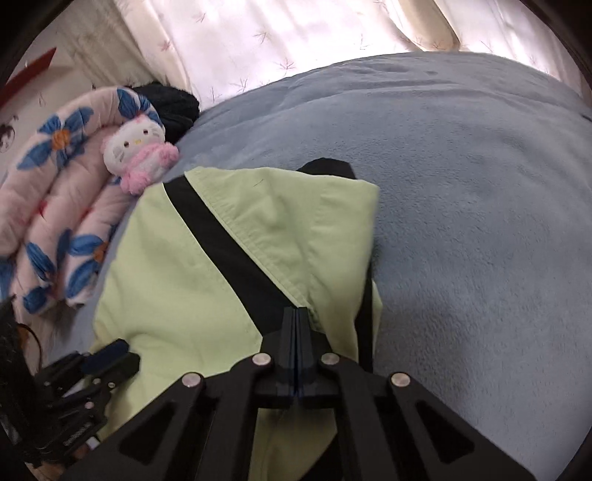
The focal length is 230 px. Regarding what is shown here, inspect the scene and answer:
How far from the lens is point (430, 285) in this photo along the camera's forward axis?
0.118 metres

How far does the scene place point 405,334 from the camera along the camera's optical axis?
0.111 metres

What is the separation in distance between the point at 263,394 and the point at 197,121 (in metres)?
0.862

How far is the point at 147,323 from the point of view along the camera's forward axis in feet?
0.460

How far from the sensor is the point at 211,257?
0.156 m

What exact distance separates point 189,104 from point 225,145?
1.755 ft

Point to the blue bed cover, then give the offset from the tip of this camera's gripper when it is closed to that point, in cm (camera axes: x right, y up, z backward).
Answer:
(481, 221), offset (13.0, 6.0, 0.9)

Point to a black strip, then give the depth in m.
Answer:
(229, 259), 0.150 m

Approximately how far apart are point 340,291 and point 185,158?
47.9 cm

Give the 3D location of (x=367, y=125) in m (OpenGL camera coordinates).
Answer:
(0.083, 0.150, -0.225)

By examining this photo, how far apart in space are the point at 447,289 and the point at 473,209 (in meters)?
0.069

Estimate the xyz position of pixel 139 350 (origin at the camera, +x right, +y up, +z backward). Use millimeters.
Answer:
(-126, -77, -137)

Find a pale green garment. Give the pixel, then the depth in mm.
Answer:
(166, 278), 160 mm

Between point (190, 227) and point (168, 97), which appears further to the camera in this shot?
point (168, 97)

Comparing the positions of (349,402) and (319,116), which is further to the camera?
(319,116)

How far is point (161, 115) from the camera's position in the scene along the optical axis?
54.0cm

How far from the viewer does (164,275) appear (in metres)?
0.162

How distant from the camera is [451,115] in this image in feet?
0.602

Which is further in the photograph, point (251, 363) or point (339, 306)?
point (339, 306)

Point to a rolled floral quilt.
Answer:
(55, 221)

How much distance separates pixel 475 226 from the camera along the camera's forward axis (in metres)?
0.121
